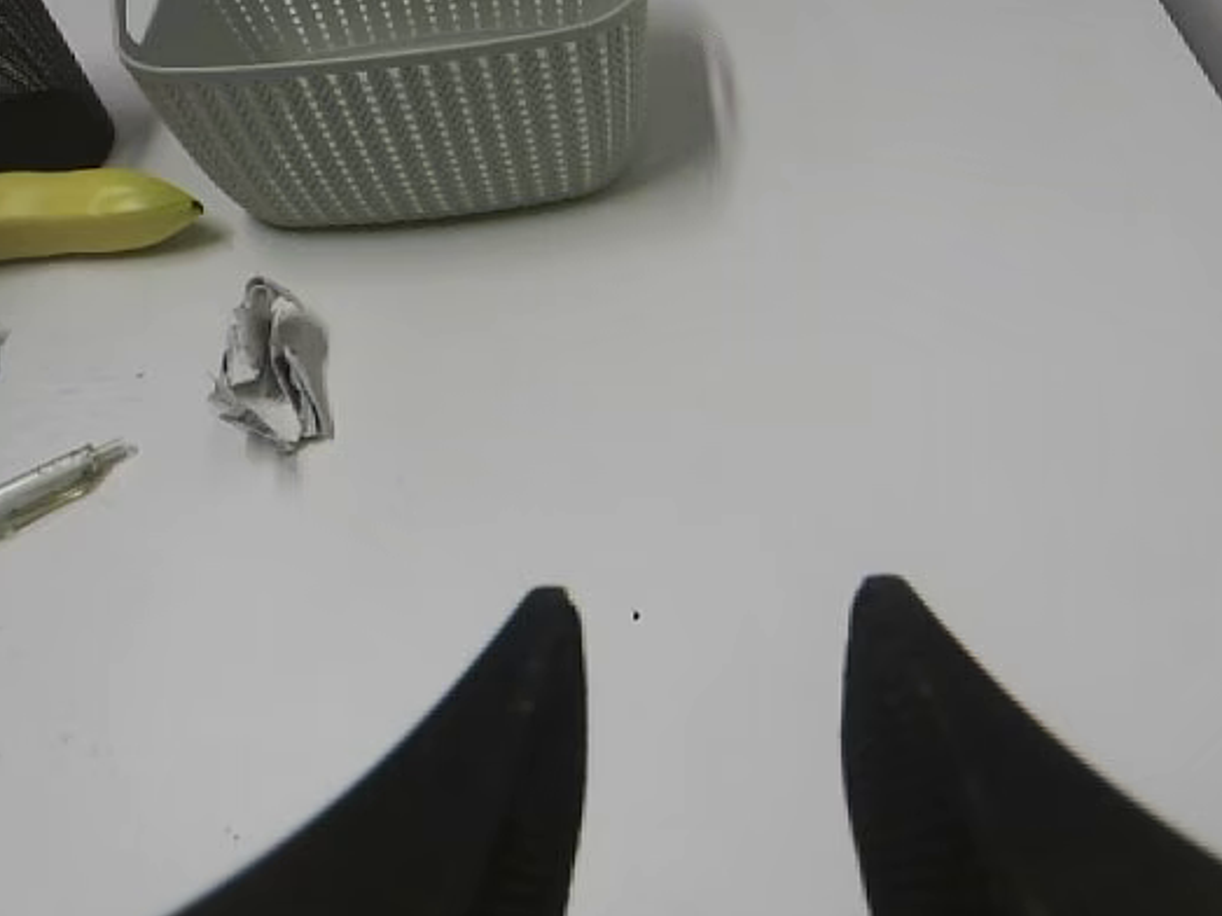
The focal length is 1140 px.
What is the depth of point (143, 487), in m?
0.42
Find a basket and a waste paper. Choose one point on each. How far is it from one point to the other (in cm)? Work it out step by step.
Basket: at (393, 78), depth ≈ 42.2 cm
Waste paper: at (274, 358), depth ≈ 43.1 cm
Gap across the image ≈ 11.2 cm
Depth gap = 43.1 - 42.2 = 0.9 cm
Total distance = sqrt(gap across the image^2 + depth gap^2) = sqrt(11.2^2 + 0.9^2) = 11.2 cm
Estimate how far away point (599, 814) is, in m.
0.33
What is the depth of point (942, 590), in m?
0.37
